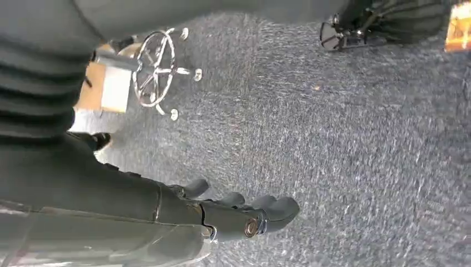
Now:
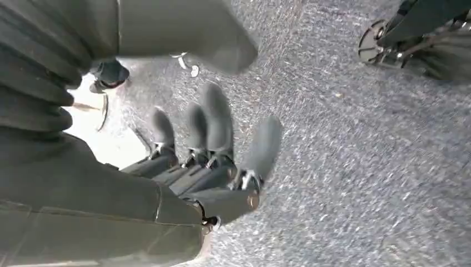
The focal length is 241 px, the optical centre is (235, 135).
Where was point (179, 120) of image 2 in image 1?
[171, 166]
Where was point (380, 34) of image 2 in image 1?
[335, 20]
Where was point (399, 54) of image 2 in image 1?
[358, 32]
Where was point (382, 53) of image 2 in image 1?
[343, 37]
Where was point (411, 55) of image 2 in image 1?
[368, 30]
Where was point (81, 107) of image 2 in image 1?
hidden
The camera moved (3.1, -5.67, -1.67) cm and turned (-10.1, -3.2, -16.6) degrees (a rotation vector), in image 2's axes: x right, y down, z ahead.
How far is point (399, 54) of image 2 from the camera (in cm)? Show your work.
Match in image 1: (358, 32)
Lens distortion: small
With the camera's turn undone = (358, 32) rotated by (10.1, 3.2, 16.6) degrees = (421, 21)
Parallax in y = 21 - 54 = -33 px
Pixels from centre = 21 - 135 = -114 px
Depth = (focal length · move down - pixels from centre · move ahead) / parallax = (241 · (-5.67) - (-114) · (-1.67)) / (-33) = (-1366.47 - 190.38) / (-33) = -1556.85 / (-33) = 47.2 cm
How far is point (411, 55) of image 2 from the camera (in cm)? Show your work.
Match in image 1: (368, 30)
Lens distortion: small
With the camera's turn undone = (368, 30) rotated by (10.1, 3.2, 16.6) degrees = (433, 22)
Parallax in y = 22 - 55 = -33 px
Pixels from centre = 22 - 135 = -113 px
Depth = (focal length · move down - pixels from centre · move ahead) / parallax = (241 · (-5.67) - (-113) · (-1.67)) / (-33) = (-1366.47 - 188.71) / (-33) = -1555.18 / (-33) = 47.1 cm
